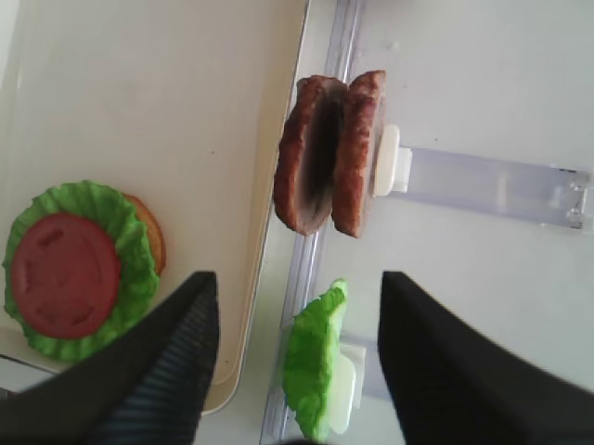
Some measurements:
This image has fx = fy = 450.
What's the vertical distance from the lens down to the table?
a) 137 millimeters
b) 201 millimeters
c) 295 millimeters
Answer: c)
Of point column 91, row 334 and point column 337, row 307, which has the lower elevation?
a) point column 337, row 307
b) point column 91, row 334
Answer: b)
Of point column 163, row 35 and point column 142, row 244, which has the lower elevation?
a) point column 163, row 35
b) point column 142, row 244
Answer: a)
